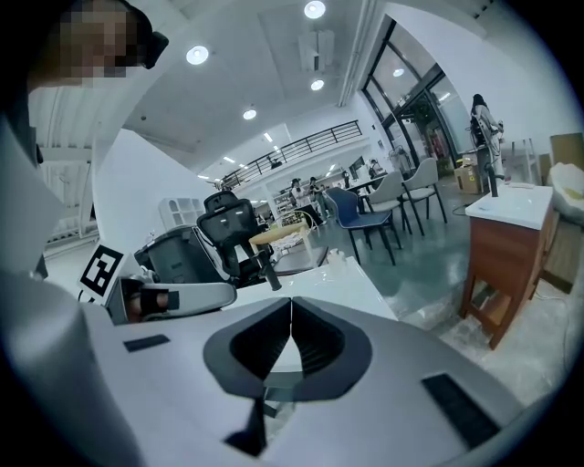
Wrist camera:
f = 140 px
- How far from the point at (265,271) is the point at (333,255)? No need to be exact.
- 1 foot
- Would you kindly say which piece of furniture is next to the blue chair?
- A light grey chair is next to the blue chair, beside a table.
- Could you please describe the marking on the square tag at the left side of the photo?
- It has a blocky black-and-white pattern, like a printed fiducial marker.
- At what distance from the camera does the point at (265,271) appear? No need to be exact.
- 2 feet
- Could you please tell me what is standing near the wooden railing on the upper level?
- The railing on the upper level looks black rather than wooden in color, and I can't make out anything standing near it.
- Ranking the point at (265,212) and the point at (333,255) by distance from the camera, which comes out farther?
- the point at (265,212)
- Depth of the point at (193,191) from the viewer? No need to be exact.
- 10 feet
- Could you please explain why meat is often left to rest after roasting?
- Resting lets the juices settle back through the meat, so less runs out when it is carved.
